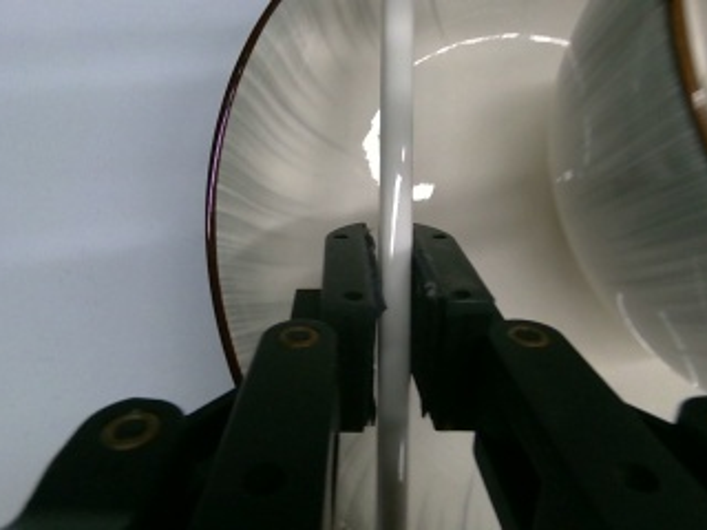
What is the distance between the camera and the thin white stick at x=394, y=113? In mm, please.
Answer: 93
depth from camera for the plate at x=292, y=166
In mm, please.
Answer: 110
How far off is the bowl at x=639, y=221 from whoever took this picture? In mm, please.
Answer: 72
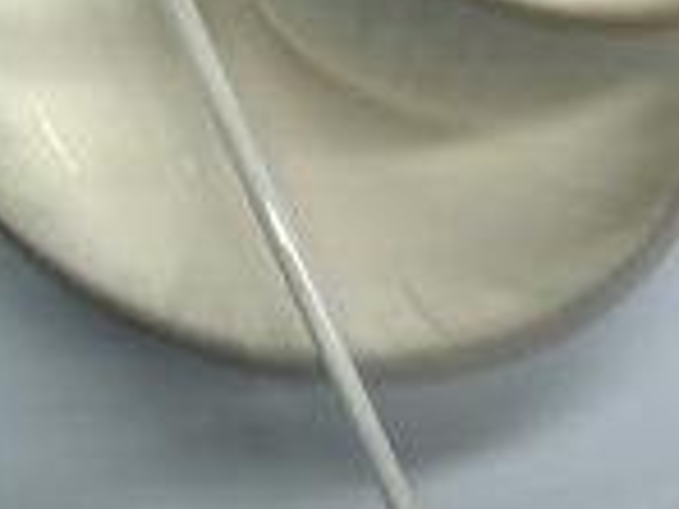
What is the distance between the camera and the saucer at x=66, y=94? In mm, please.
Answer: 215
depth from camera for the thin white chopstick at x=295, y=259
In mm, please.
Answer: 197
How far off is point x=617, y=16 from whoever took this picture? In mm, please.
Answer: 171
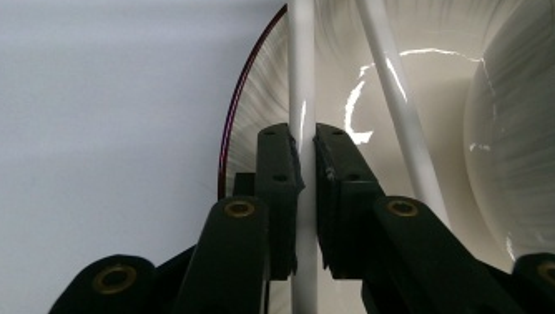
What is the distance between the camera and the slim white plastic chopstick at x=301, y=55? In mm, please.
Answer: 98
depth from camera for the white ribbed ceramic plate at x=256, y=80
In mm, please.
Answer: 104
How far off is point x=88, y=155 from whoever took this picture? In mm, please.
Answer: 118
